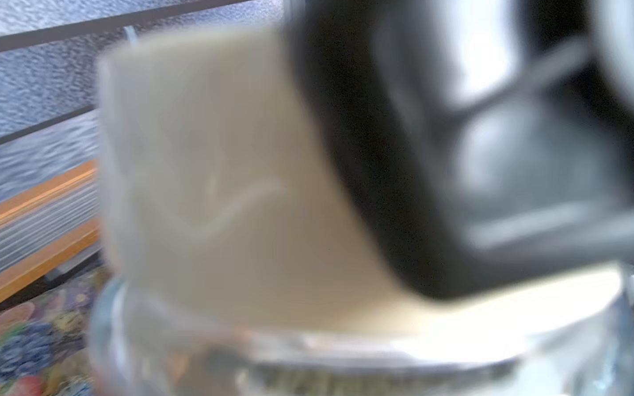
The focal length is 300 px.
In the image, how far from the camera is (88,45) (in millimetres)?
427

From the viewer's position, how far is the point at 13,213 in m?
0.29

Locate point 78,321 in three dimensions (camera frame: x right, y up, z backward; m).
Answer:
(-0.229, -0.114, -0.315)

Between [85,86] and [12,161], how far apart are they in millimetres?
117

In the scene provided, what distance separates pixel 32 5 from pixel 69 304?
0.31 metres

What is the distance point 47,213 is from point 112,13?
0.28m

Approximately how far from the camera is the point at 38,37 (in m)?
0.39

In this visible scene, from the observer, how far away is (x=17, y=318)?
12.31 inches

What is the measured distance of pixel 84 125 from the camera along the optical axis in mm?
447

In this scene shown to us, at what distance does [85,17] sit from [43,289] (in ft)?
1.02

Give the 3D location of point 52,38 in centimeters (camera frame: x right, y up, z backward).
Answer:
(-30.6, 17.4, -39.8)

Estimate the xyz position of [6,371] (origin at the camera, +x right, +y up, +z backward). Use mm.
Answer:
(-252, -134, -272)

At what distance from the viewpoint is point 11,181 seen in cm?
40.0

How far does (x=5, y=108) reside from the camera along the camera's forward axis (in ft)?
1.26

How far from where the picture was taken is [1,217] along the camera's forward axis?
28.8cm

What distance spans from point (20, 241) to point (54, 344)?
0.09m

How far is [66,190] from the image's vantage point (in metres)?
0.31
